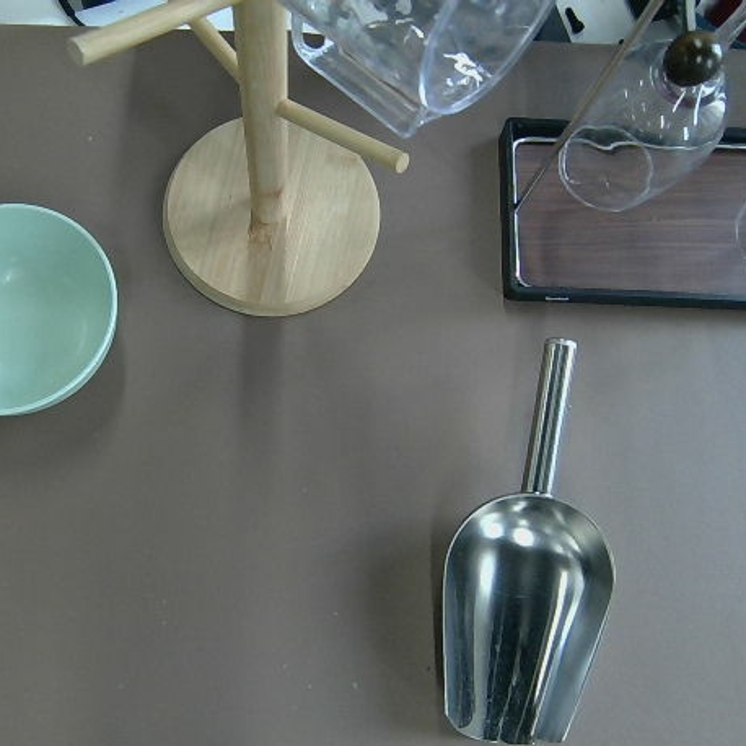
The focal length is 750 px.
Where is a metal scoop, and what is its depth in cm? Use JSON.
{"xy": [530, 569], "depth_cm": 44.9}
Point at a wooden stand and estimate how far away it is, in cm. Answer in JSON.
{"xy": [272, 199], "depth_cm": 48.1}
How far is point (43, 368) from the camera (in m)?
0.49
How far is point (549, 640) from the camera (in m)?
0.44
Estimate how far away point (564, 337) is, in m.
0.51
